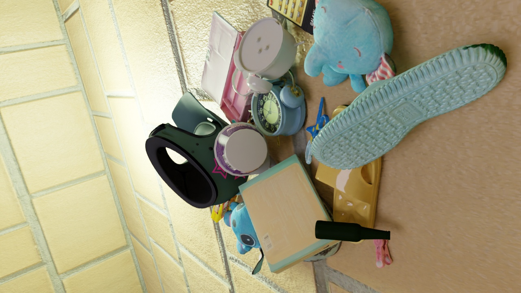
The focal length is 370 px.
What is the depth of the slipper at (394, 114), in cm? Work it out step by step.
Opposite edges: (307, 161), (499, 48)
Real size across the view: about 30.0 cm
Size in pixels = sqrt((499 - 307)^2 + (161 - 48)^2) = 223 px
Depth = focal length * real size / size in pixels = 370 * 30.0 / 223 = 49.8 cm
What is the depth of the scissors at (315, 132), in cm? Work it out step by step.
Opposite edges: (323, 97), (307, 164)
Real size across the view: about 12.5 cm
Size in pixels = sqrt((323 - 307)^2 + (164 - 97)^2) = 69 px
Depth = focal length * real size / size in pixels = 370 * 12.5 / 69 = 67.0 cm
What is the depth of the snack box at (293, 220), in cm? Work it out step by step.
Opposite edges: (264, 171), (307, 258)
Real size across the view: about 19.2 cm
Size in pixels = sqrt((307 - 264)^2 + (258 - 171)^2) = 97 px
Depth = focal length * real size / size in pixels = 370 * 19.2 / 97 = 73.2 cm
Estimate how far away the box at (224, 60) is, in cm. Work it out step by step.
Opposite edges: (217, 12), (229, 120)
Real size across the view: about 25.3 cm
Size in pixels = sqrt((229 - 217)^2 + (120 - 12)^2) = 109 px
Depth = focal length * real size / size in pixels = 370 * 25.3 / 109 = 85.9 cm
